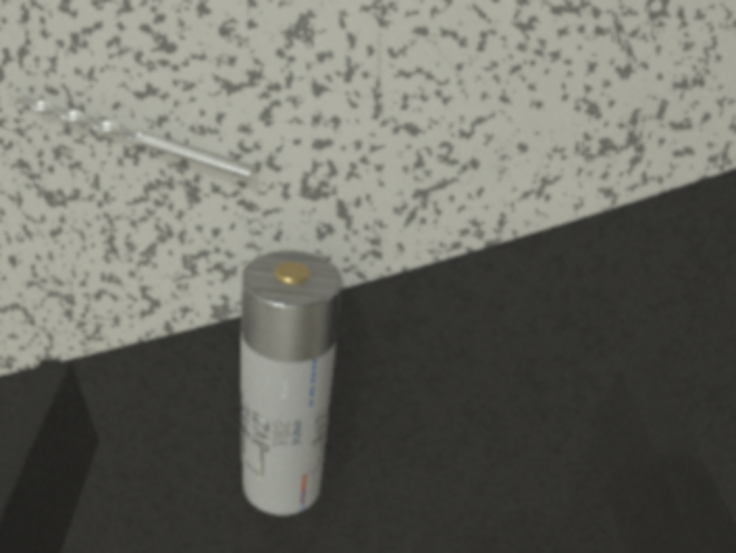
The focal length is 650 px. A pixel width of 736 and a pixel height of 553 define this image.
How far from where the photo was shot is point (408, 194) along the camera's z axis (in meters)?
0.136

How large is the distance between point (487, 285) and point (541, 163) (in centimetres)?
3.2

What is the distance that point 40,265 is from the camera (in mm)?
146

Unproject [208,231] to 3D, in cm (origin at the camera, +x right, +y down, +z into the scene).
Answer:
(-3.5, -1.0, 14.1)

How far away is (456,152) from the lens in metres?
0.130

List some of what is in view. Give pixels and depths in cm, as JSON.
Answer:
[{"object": "battery", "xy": [285, 375], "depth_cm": 13.5}]

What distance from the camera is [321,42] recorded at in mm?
118

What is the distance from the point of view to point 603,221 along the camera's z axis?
0.453 feet

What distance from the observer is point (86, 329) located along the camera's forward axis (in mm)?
157

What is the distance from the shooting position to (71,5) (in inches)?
4.41

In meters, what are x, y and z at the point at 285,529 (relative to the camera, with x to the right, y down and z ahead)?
(-0.026, 0.084, 0.201)

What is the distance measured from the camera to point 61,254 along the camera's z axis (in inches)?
5.70
